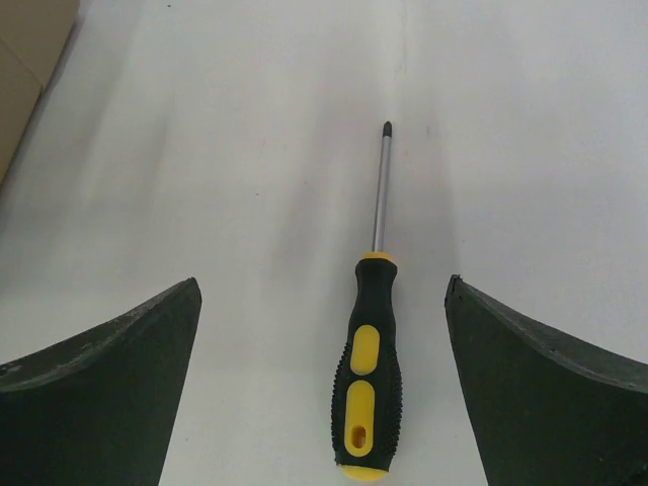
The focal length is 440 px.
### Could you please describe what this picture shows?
A screwdriver with a black and yellow handle lies on a pale surface between two dark gripper fingers, with part of a brown cardboard-like object in the top left corner.

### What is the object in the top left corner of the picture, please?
It is a brown object that looks like part of a cardboard box.

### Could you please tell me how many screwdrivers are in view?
There is one screwdriver.

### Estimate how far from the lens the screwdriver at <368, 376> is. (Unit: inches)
7.2 in

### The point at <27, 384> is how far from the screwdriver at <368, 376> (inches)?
5.4 in

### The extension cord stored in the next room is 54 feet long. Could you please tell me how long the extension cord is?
54 feet.

